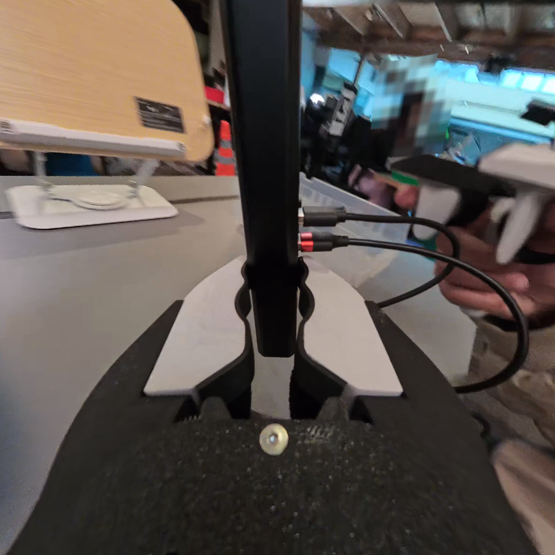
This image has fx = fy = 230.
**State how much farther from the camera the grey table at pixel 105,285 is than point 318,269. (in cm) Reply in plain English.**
Depth difference is 17 cm.

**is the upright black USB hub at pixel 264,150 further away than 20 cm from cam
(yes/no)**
No

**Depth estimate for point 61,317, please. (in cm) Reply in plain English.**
Close to 23 cm.

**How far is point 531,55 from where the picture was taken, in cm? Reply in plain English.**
It's roughly 424 cm from the lens.

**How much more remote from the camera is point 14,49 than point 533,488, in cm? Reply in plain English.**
Something like 5 cm.

